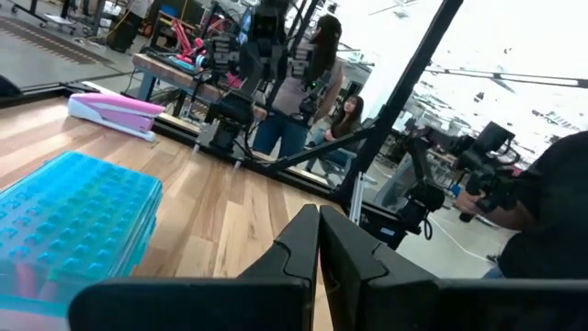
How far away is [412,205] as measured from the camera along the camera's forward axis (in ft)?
2.828

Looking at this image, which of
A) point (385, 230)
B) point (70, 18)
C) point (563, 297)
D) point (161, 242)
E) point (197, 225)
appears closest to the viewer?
point (563, 297)

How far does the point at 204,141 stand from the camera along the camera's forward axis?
2.419ft

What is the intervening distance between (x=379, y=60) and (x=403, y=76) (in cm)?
399.3

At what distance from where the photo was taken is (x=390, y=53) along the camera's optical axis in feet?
14.077

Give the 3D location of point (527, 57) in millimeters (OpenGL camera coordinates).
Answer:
(2711, 1291, -3440)

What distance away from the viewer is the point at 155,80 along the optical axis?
1.685 metres

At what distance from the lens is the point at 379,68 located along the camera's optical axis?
4.330m

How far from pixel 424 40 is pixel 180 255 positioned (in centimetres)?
68.6

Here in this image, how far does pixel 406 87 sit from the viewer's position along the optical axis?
72.8cm

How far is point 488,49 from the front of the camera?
11.863ft

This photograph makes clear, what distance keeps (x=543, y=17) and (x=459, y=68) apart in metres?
0.909

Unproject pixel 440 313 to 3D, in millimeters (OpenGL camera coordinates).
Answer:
(18, -18, -36)

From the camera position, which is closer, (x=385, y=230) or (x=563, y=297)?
(x=563, y=297)

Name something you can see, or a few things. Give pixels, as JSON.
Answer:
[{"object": "box", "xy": [74, 221]}]

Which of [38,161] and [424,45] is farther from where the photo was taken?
[424,45]

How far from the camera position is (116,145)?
1.806 ft

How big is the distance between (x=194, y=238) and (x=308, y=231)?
0.375 meters
